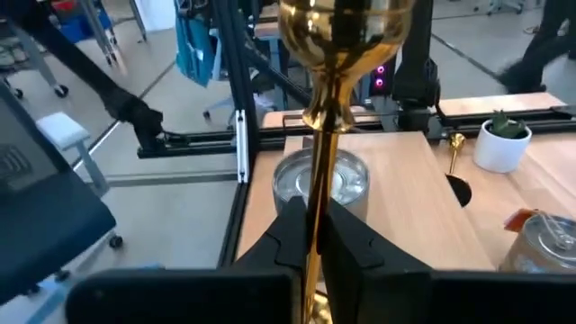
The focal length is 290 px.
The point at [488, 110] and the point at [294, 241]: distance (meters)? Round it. About 0.82 m
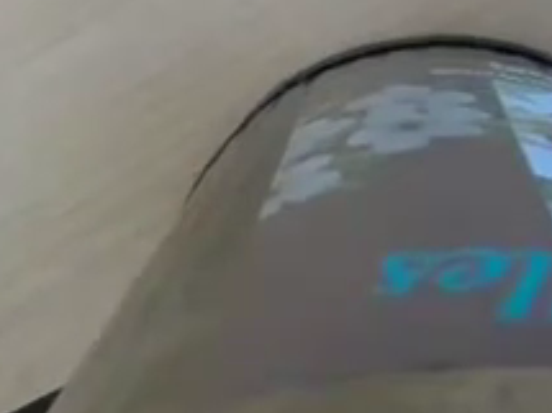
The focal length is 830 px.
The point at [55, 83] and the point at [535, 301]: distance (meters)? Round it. About 0.08 m
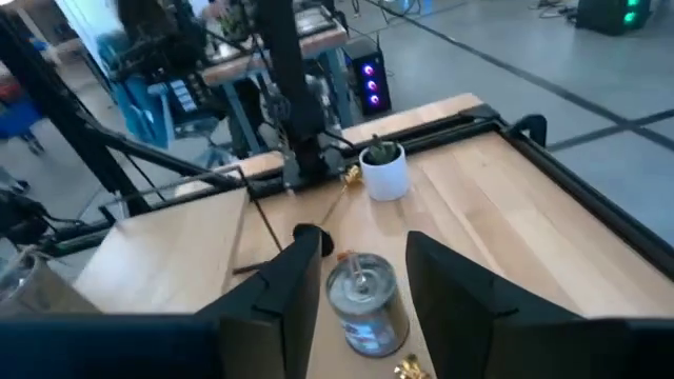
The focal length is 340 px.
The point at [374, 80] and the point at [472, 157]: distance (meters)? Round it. About 2.17 m
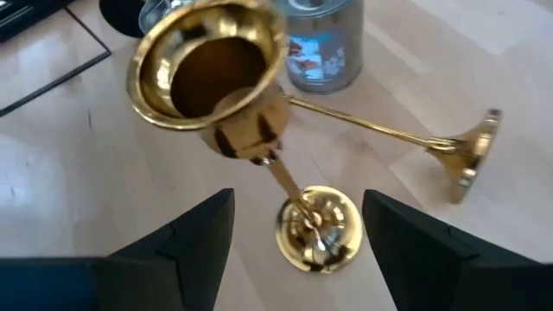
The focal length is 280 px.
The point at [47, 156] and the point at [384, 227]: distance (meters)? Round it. About 0.39 m
